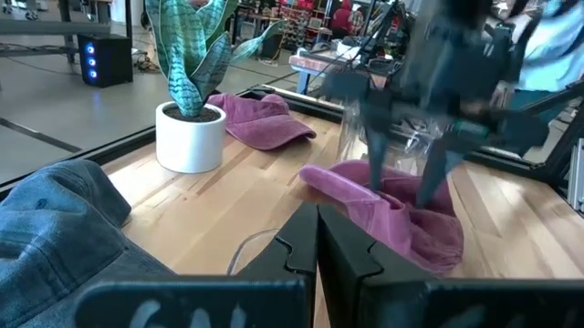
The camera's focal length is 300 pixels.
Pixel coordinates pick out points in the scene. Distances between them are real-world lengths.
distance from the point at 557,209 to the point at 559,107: 0.225 m
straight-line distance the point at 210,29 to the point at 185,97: 0.094 m
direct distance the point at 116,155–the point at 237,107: 0.233 m
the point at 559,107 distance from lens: 0.617 m
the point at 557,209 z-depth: 0.552 m
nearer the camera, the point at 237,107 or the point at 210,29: the point at 210,29
